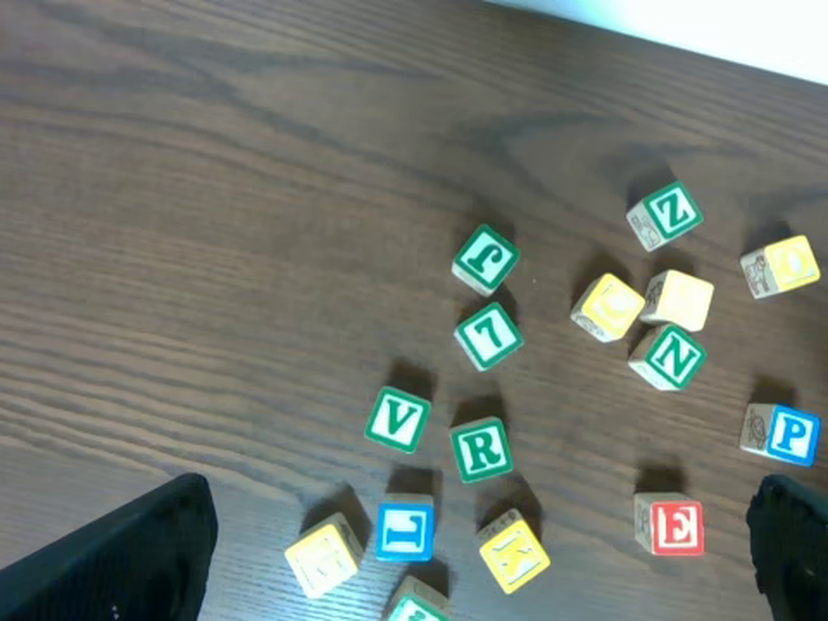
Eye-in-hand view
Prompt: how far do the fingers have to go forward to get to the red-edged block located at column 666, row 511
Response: approx. 167 millimeters

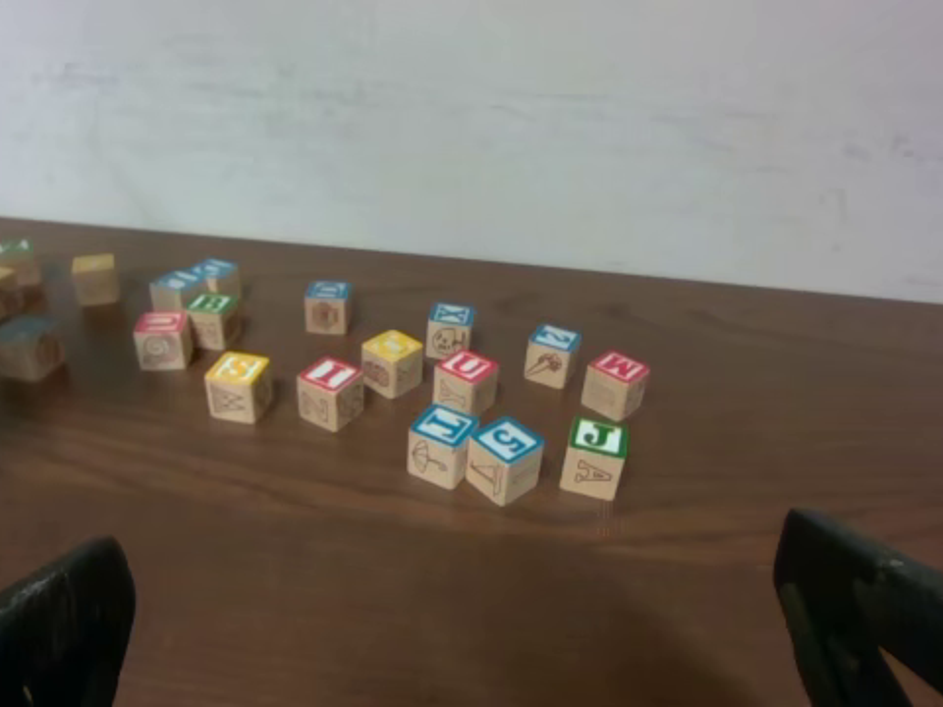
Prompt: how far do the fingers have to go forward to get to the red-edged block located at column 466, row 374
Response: approx. 280 millimeters

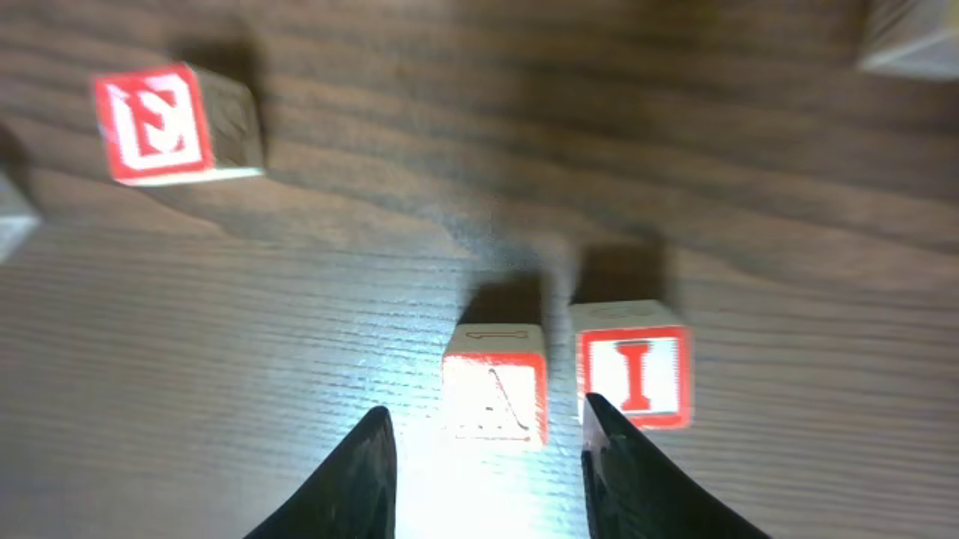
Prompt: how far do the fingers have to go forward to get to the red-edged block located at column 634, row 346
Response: approx. 41 millimeters

